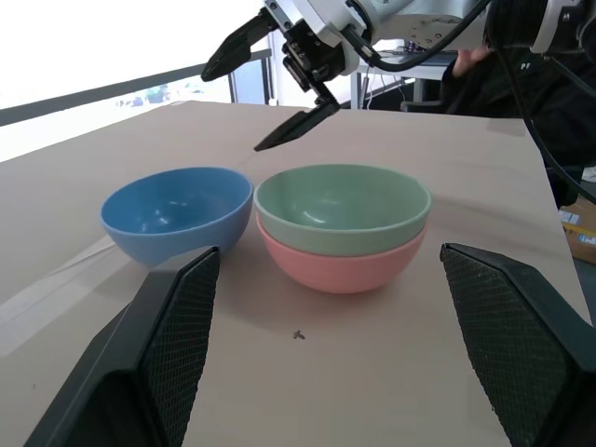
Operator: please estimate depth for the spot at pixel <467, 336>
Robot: approximately 9.0 centimeters
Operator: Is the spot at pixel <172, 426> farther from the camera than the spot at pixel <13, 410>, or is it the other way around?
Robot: the spot at pixel <13, 410>
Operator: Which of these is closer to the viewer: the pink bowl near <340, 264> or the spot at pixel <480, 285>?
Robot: the spot at pixel <480, 285>
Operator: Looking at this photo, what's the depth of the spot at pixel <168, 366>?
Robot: approximately 6.6 centimeters
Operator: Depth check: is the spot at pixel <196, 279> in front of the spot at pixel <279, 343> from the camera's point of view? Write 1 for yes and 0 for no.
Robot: 1
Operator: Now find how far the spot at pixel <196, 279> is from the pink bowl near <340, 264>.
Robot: approximately 17.5 centimeters
